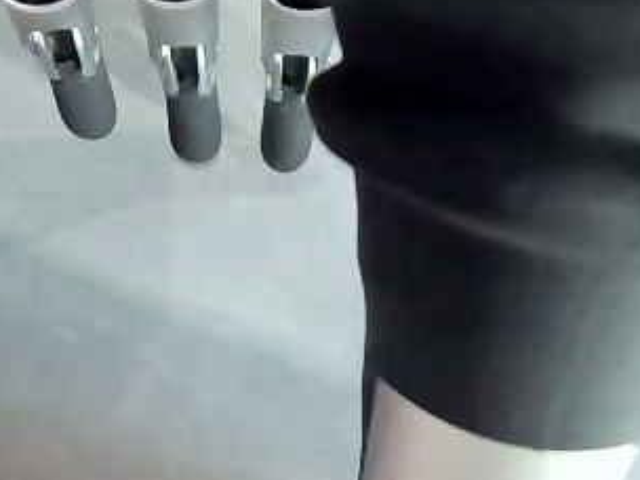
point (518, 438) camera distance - 0.057 m
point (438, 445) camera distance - 0.061 m
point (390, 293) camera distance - 0.062 m
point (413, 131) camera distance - 0.051 m
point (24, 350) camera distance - 0.130 m
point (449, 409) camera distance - 0.060 m
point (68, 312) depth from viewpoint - 0.130 m
